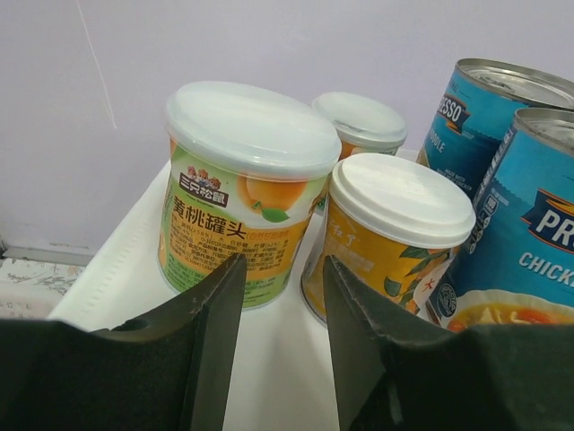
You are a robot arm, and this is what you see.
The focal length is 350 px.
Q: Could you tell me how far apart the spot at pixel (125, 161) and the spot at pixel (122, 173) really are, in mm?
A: About 22 mm.
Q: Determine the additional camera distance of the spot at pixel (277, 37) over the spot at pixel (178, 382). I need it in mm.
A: About 322 mm.
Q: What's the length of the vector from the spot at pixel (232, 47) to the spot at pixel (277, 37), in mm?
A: About 53 mm.
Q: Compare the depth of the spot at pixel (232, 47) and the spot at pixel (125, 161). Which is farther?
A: The spot at pixel (125, 161).
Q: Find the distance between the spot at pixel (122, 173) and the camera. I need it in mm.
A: About 499 mm.
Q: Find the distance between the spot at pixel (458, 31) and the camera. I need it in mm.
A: About 382 mm.
